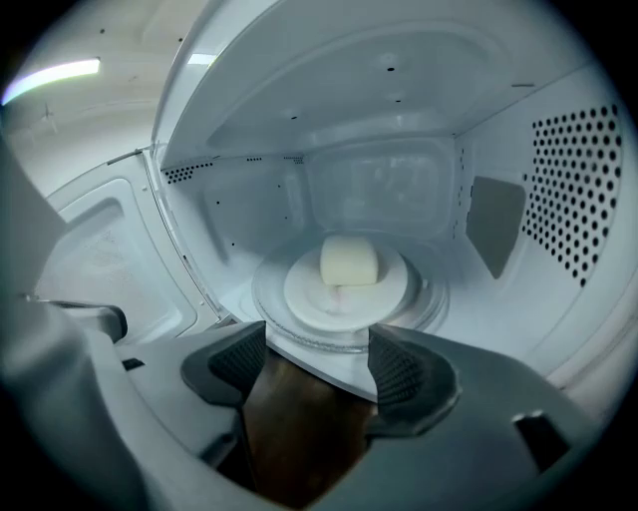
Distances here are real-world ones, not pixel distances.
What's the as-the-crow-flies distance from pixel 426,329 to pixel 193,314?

10.4 inches.

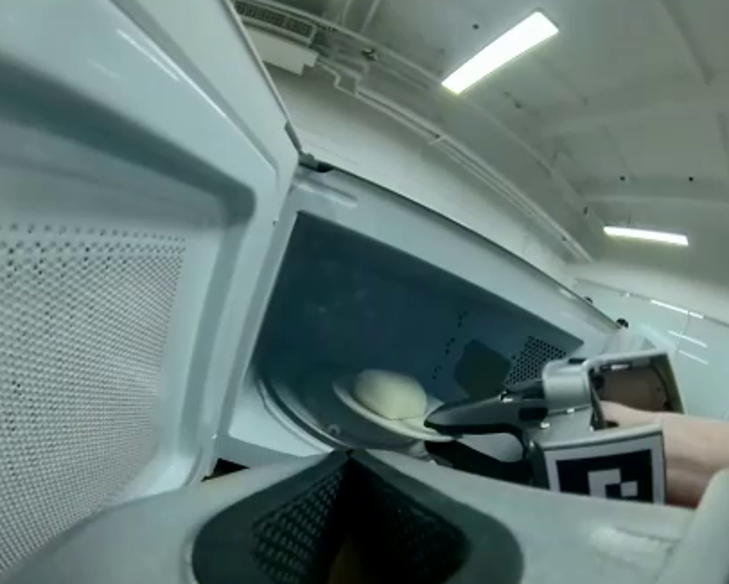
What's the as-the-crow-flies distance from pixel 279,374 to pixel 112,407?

9.3 inches.

